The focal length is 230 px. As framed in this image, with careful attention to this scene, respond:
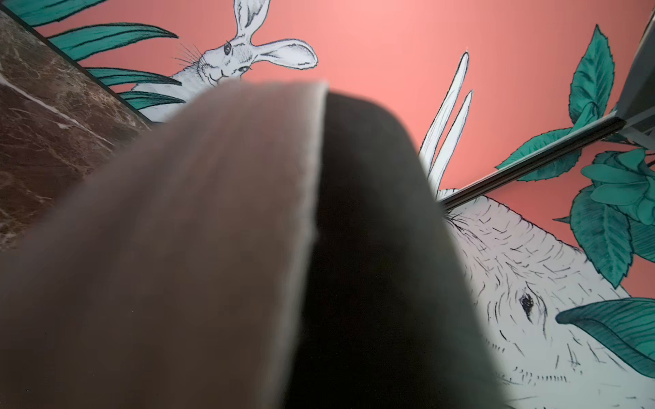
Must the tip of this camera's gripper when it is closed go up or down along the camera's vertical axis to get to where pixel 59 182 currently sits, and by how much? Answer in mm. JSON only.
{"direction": "up", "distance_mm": 65}

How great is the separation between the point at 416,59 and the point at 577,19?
13.44 inches

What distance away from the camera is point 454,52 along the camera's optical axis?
17.59 inches

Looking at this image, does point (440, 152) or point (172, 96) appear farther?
point (440, 152)

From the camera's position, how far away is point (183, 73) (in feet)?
1.208

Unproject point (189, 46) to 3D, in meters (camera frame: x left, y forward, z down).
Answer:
(0.200, 0.348, -0.216)

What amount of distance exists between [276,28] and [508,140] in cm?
67.3

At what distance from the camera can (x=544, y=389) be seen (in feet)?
1.606

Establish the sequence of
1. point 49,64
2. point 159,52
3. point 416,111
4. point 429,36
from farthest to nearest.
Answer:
point 416,111
point 429,36
point 159,52
point 49,64

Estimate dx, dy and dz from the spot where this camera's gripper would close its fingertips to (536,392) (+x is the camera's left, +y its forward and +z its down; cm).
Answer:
(-46.3, 39.8, 34.1)

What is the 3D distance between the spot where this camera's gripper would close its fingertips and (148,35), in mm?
433

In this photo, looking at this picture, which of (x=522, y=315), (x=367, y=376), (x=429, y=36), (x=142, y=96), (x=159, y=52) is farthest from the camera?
(x=522, y=315)

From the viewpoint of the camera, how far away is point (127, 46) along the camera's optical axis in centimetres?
32.9

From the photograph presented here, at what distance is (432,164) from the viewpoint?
2.151ft

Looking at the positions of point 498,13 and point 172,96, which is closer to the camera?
point 172,96

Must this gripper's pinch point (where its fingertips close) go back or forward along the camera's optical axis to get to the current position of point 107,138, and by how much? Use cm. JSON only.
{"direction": "forward", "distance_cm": 19.8}

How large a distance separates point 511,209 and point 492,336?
13.58 inches

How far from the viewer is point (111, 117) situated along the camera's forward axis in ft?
1.018

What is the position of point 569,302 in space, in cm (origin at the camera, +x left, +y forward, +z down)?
(-57.7, 53.3, 22.7)

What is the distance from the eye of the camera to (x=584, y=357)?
1.587 ft

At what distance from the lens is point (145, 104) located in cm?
38.4

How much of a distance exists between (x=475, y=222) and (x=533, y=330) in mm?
287

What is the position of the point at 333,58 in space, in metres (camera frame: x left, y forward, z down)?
(-0.021, 0.402, -0.231)

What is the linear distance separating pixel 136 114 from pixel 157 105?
49 millimetres

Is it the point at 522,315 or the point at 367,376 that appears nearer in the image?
the point at 367,376

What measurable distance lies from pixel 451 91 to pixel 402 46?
0.563ft

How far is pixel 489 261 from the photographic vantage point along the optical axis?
650 millimetres
